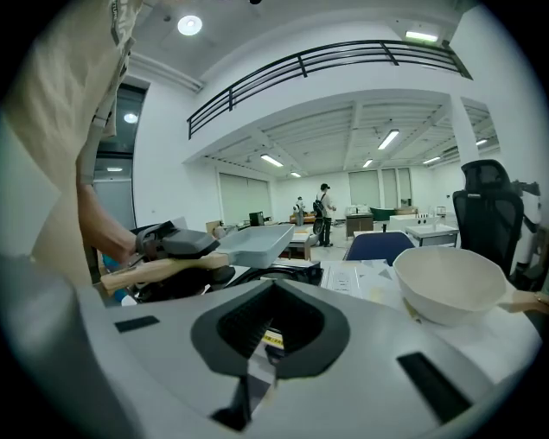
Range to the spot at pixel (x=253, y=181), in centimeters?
Looks like 556.9 centimeters.

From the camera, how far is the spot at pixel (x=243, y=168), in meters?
Looks like 4.820 meters.

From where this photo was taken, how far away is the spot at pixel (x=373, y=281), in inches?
13.5 inches, roughly.

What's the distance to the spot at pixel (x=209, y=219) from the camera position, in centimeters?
Approximately 357.6 centimeters.

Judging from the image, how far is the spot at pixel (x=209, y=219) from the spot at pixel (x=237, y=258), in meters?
Close to 3.810 meters.

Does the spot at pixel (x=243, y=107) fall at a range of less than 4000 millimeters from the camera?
Yep

